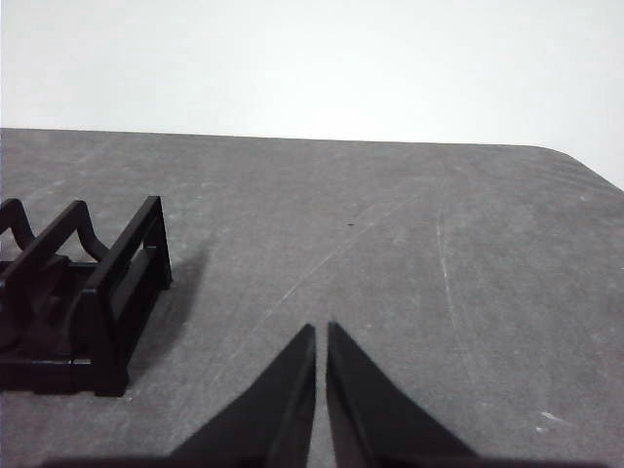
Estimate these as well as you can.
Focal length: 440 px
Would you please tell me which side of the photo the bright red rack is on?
The rack is on the left side, but it is black rather than red.
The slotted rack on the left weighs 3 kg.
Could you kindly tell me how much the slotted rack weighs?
3 kg
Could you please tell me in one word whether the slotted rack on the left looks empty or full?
Empty
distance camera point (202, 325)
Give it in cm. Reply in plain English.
It's 32.1 cm away.
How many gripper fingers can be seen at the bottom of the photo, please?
Two gripper fingers
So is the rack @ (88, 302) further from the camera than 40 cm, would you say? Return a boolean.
false
